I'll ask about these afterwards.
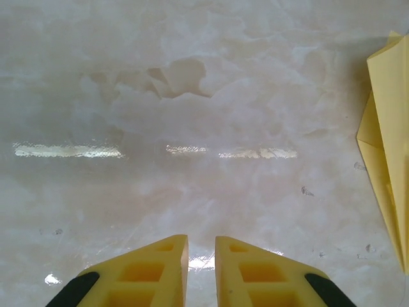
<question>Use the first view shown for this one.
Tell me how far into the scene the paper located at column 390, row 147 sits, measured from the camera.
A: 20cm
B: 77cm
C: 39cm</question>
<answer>A</answer>
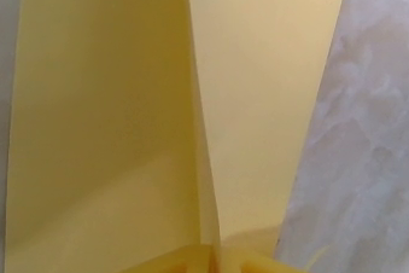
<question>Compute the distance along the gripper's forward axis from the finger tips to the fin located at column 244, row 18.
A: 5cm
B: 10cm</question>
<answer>A</answer>
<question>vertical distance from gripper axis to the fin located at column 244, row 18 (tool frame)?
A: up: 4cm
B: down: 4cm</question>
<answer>A</answer>
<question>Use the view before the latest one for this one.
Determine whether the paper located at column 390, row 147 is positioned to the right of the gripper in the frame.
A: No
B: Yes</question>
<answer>B</answer>
